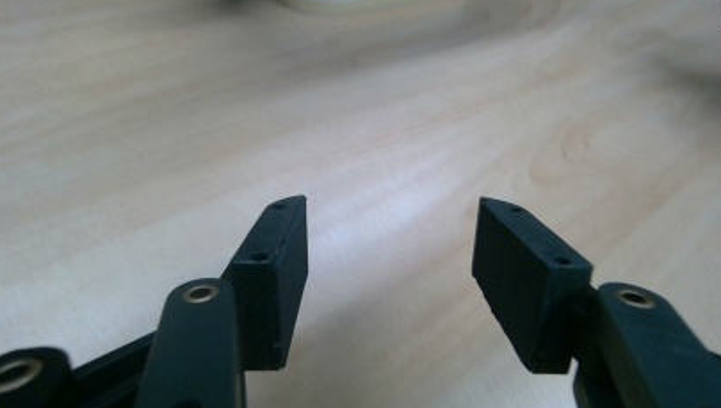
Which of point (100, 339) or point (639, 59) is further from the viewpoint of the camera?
point (639, 59)

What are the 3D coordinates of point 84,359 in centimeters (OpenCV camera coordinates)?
(-7.8, 4.4, 10.7)

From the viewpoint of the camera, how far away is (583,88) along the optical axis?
0.249 metres

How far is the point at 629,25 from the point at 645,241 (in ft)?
0.791

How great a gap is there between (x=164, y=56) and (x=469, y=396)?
0.197 meters

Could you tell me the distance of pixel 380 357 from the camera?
12.5 cm

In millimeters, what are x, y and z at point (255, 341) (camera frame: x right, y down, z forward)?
(-21, 27, 75)

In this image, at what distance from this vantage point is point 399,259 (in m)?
0.147

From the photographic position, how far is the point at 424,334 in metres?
0.132

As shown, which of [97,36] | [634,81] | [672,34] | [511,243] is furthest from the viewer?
[672,34]

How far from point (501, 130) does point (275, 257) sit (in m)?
0.167

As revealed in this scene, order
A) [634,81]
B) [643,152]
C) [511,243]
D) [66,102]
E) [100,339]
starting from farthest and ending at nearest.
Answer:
[634,81]
[643,152]
[66,102]
[100,339]
[511,243]

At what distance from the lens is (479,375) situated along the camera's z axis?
0.128m

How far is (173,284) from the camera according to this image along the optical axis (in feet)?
0.408

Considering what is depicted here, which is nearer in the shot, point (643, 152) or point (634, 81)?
point (643, 152)

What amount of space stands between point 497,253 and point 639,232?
0.443 ft

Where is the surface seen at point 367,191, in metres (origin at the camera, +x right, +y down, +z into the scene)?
(0.003, -0.005, 0.163)

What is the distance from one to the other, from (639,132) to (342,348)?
223mm

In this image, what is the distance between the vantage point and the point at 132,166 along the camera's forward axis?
0.146 m

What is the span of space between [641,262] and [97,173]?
228mm

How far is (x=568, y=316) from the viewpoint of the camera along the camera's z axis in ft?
0.236

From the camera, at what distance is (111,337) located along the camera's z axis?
112 mm

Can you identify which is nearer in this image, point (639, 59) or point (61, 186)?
point (61, 186)
